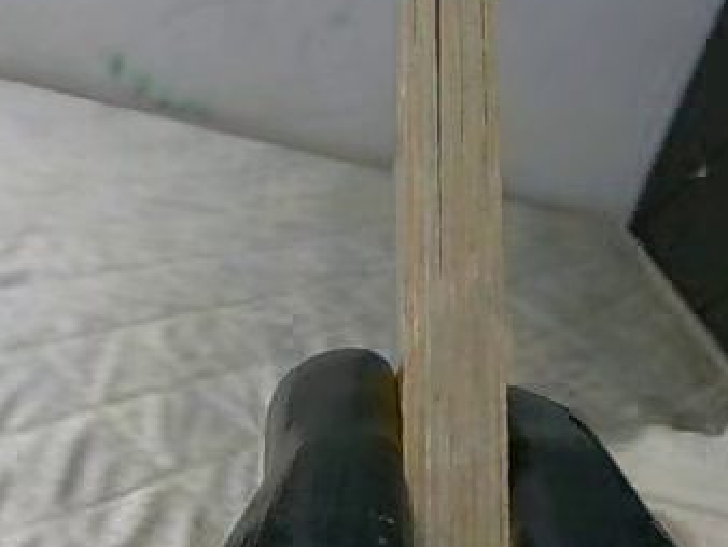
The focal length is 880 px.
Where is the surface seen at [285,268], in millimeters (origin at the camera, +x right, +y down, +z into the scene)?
(-92, -5, 1034)

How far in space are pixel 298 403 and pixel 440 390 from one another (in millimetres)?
23

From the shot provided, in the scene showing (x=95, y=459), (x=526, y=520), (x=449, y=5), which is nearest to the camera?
(x=526, y=520)

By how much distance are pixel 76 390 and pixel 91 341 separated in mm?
79

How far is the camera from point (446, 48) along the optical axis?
0.287 feet

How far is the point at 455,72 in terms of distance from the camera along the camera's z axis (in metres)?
0.086

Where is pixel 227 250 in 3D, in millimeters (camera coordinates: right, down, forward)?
(-161, -25, 1035)

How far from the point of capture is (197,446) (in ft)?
2.341

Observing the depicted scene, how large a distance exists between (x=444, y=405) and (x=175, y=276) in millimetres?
907

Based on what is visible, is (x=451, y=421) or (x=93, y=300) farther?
(x=93, y=300)

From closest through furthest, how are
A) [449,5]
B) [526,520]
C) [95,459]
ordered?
1. [526,520]
2. [449,5]
3. [95,459]

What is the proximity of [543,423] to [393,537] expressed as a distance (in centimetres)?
2.3

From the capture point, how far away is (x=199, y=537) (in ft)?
2.045

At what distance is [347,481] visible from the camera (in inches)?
2.69

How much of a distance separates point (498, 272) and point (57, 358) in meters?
0.753

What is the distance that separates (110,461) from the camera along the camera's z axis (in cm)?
66.9

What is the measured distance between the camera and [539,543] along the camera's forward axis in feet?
0.213

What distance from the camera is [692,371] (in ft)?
3.516

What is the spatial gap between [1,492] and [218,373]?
24.2 cm

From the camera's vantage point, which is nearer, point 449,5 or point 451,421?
point 451,421

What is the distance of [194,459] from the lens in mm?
697

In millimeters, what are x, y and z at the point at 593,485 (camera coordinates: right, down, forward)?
(19, 17, 70)
